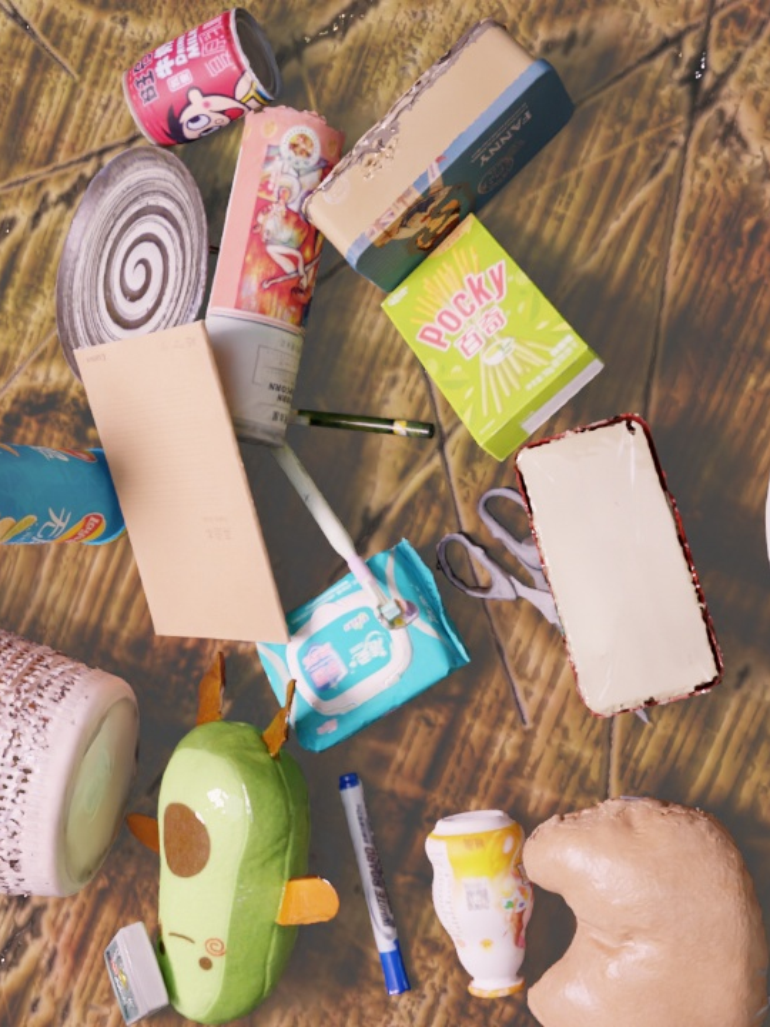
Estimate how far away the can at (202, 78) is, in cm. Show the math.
Edge pixels: (132, 116), (271, 45)
Actual size ≈ 10.8 cm
Size in the image = sqrt((271 - 132)^2 + (116 - 45)^2) = 156 px
Focal length ≈ 1310 px
Depth = focal length * actual size / size in the image = 1310 * 10.8 / 156 = 90.7 cm
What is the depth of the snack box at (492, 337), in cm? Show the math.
Edge pixels: (419, 265), (552, 416)
Actual size ≈ 12.5 cm
Size in the image = sqrt((552 - 419)^2 + (416 - 265)^2) = 201 px
Depth = focal length * actual size / size in the image = 1310 * 12.5 / 201 = 81.5 cm
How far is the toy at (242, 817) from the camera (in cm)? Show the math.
Edge pixels: (222, 654), (212, 1026)
Actual size ≈ 24.3 cm
Size in the image = sqrt((222 - 212)^2 + (1026 - 654)^2) = 372 px
Depth = focal length * actual size / size in the image = 1310 * 24.3 / 372 = 85.6 cm
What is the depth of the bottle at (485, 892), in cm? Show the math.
Edge pixels: (471, 810), (499, 998)
Actual size ≈ 11.8 cm
Size in the image = sqrt((499 - 471)^2 + (998 - 810)^2) = 190 px
Depth = focal length * actual size / size in the image = 1310 * 11.8 / 190 = 81.4 cm
